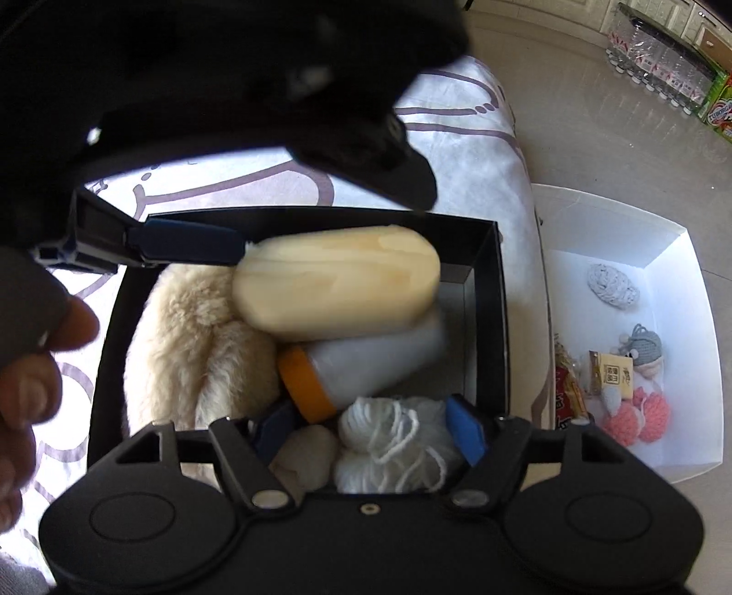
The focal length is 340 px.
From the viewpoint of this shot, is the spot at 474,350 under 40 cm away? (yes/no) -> Yes
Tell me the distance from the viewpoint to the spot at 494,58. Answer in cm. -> 63.8
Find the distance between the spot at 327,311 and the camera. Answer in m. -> 0.142
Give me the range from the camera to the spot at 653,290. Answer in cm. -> 37.5
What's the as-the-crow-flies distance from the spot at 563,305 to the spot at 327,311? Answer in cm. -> 34.7
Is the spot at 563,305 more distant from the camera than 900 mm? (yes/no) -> No
